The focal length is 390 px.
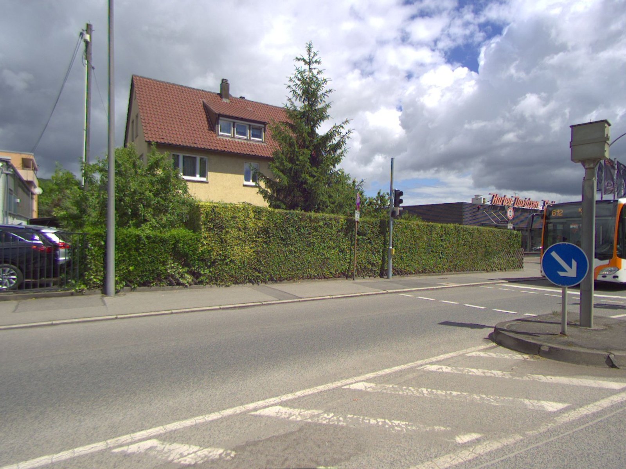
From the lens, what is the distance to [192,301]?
8.40m

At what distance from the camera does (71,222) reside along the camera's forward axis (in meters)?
9.35

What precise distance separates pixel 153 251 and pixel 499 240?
52.0 feet

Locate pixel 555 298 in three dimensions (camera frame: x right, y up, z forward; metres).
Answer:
(6.18, -1.57, 9.84)

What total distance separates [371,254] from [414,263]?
2.39 meters

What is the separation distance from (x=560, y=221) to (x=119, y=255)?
1577 cm

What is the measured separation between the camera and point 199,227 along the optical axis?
10125 millimetres

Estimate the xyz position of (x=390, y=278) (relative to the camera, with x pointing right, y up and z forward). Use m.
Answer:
(2.65, -1.45, 13.17)

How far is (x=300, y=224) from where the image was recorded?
12.1m

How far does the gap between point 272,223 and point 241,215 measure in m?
1.02

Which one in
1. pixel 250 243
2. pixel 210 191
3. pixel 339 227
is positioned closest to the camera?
pixel 250 243

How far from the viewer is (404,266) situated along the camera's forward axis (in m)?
14.9

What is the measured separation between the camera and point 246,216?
10.9m

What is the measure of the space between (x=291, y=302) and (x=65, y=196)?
5.93m

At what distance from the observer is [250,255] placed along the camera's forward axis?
11055mm

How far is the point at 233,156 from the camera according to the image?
24.3 metres

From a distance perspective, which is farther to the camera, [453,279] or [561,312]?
[453,279]

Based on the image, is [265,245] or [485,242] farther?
[485,242]

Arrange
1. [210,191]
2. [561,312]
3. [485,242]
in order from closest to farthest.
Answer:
1. [561,312]
2. [485,242]
3. [210,191]

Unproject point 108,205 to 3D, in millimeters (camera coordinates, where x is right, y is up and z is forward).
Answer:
(-5547, 753, 10434)

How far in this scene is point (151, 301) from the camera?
27.5 ft

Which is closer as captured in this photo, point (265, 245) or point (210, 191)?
point (265, 245)

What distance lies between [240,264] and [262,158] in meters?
15.7
